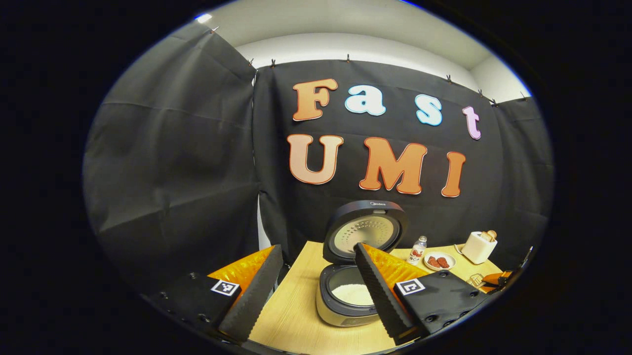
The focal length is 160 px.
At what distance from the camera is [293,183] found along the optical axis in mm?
954

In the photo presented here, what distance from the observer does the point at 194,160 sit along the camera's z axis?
52.3 centimetres

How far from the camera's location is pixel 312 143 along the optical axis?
868 millimetres

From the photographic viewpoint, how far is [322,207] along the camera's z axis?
905 mm

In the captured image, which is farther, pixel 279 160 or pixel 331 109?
pixel 279 160

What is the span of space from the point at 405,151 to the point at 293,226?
2.890ft

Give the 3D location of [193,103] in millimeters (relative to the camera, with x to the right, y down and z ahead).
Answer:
(-533, -390, 451)

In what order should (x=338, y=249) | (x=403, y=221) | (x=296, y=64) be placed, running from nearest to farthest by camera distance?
1. (x=403, y=221)
2. (x=338, y=249)
3. (x=296, y=64)

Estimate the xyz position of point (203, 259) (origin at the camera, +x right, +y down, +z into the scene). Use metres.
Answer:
(-0.521, 0.415, 0.514)

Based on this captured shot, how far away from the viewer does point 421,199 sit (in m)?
0.714

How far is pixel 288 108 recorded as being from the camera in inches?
34.41

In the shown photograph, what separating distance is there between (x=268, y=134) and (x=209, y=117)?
422 millimetres

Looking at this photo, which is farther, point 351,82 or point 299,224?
point 299,224

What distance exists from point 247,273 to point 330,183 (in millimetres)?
794

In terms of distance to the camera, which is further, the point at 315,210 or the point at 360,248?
the point at 315,210

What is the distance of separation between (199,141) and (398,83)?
1.109m

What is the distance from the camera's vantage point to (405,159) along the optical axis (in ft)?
2.351

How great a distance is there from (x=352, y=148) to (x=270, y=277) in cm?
79.1

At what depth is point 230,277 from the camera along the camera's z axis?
0.257ft

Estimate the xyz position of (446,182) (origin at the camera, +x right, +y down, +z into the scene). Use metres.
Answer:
(0.731, 0.004, 0.658)

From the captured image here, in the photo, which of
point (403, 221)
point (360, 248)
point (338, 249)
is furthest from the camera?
point (338, 249)

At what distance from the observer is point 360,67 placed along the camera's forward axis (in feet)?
2.350

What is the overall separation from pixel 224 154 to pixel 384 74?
3.509ft
